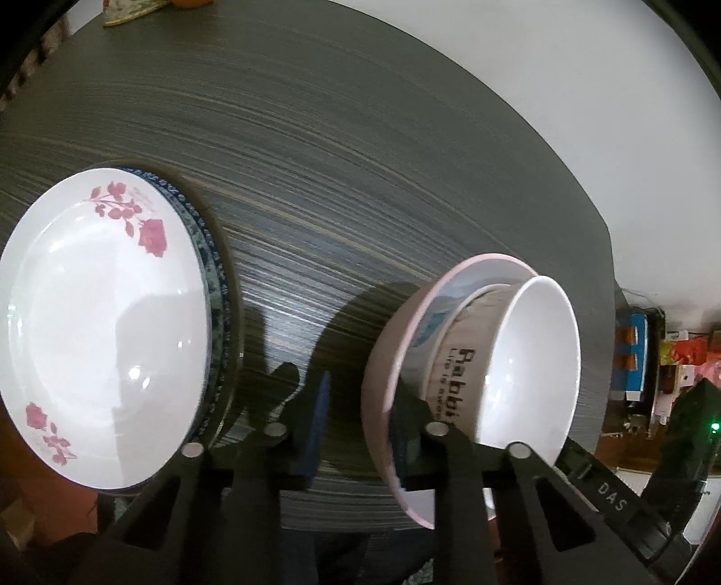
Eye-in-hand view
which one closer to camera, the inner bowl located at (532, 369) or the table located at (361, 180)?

The inner bowl.

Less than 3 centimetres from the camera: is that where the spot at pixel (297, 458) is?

No.

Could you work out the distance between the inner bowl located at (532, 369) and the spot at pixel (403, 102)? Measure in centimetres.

24.8 centimetres.

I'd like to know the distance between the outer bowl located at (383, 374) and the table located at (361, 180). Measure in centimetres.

13.7 centimetres.

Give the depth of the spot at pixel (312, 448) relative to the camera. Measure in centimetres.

7.3 centimetres.

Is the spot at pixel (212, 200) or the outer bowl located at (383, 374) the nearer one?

The outer bowl located at (383, 374).

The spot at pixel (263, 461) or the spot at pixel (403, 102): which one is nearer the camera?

The spot at pixel (263, 461).

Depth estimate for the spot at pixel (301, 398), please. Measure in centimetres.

9.4 centimetres.

